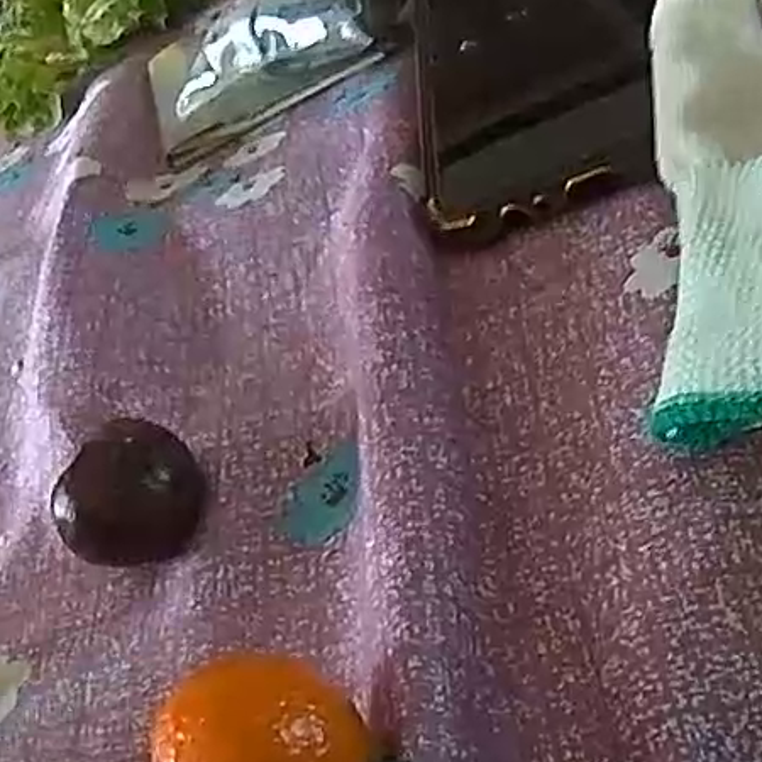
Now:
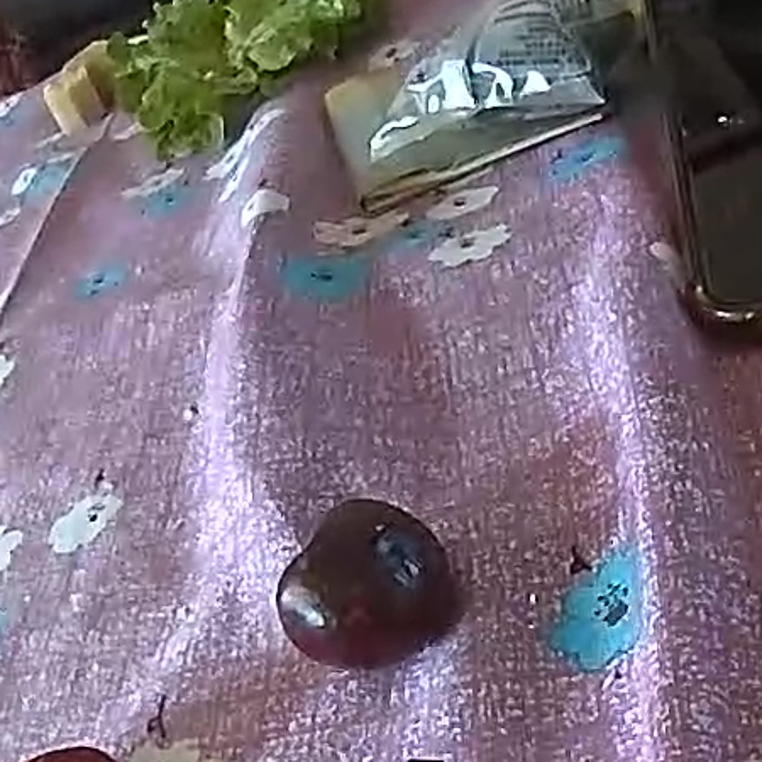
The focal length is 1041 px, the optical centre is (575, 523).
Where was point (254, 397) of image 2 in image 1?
[55, 344]
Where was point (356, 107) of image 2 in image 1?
[172, 71]
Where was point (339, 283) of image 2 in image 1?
[140, 235]
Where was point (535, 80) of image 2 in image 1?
[313, 29]
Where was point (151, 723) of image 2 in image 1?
out of view
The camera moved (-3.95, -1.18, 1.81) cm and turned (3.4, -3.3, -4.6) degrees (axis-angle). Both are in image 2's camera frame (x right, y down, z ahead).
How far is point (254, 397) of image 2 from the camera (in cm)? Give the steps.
In image 1: (55, 344)
Lens distortion: too large to triangulate
Estimated depth ≈ 22.5 cm
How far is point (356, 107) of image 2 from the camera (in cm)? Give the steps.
In image 1: (172, 71)
Lens distortion: too large to triangulate
Estimated depth ≈ 34.5 cm
